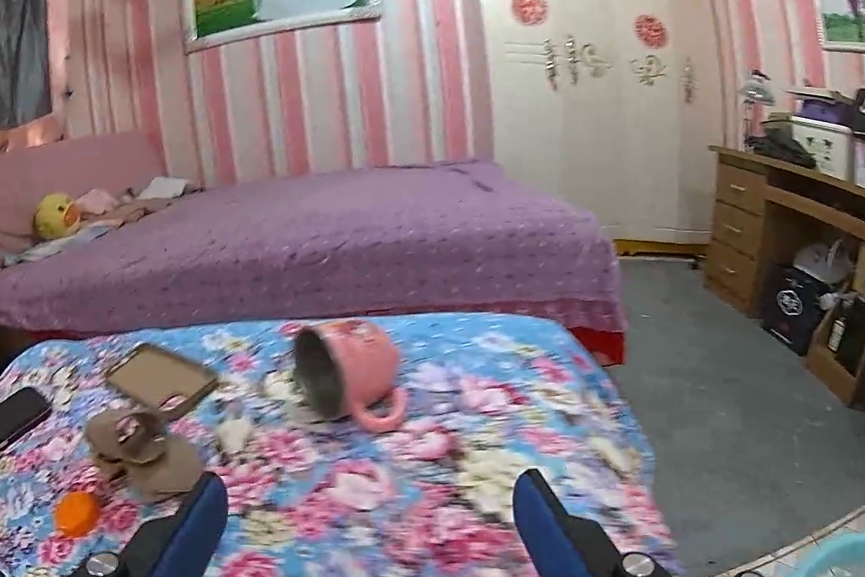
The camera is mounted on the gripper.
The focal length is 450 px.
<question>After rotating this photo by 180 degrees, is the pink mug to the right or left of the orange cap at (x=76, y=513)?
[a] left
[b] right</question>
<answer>[a] left</answer>
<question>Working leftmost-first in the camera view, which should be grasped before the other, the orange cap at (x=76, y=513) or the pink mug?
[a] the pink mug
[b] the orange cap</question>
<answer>[b] the orange cap</answer>
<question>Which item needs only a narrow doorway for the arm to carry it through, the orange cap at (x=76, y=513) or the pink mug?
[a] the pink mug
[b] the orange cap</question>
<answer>[b] the orange cap</answer>
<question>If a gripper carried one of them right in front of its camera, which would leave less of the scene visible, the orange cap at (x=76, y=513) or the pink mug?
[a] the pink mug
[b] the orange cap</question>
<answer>[a] the pink mug</answer>
